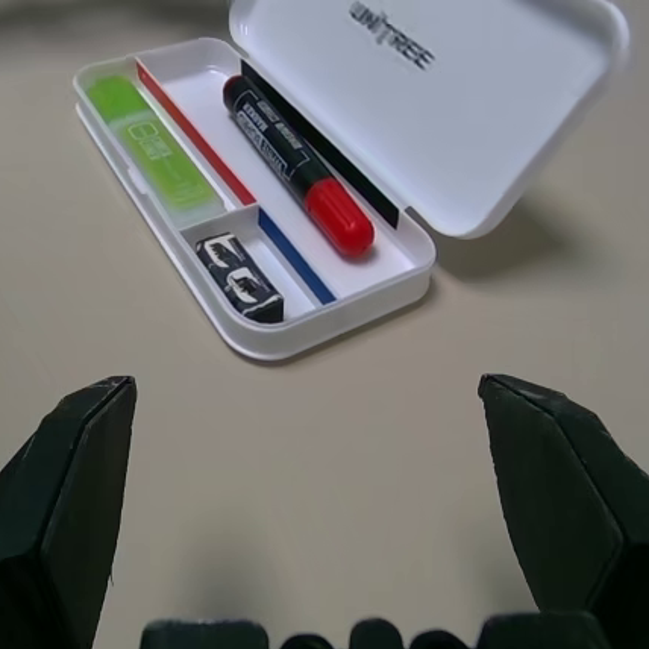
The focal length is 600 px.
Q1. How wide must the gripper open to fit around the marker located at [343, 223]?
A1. 18 millimeters.

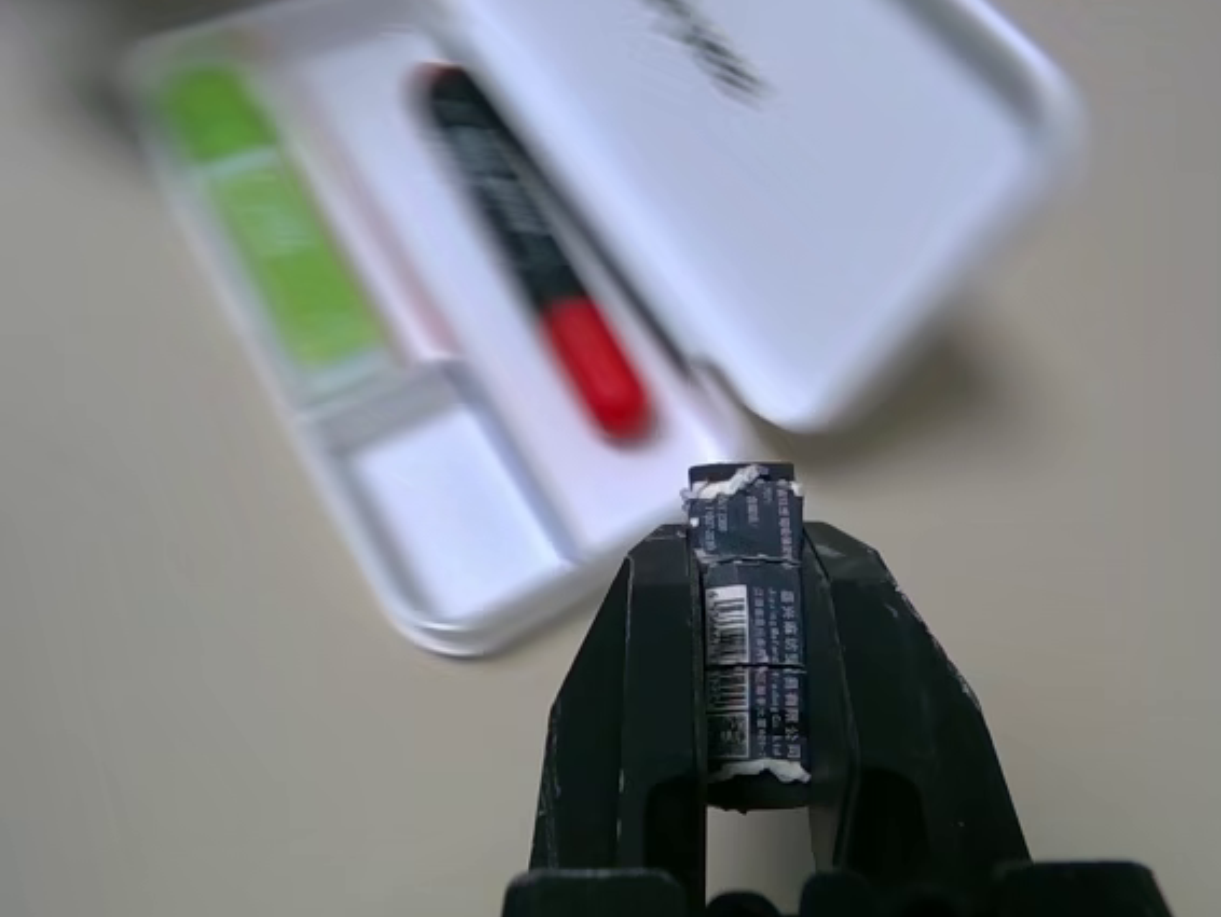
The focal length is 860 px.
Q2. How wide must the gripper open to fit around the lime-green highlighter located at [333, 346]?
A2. 23 millimeters.

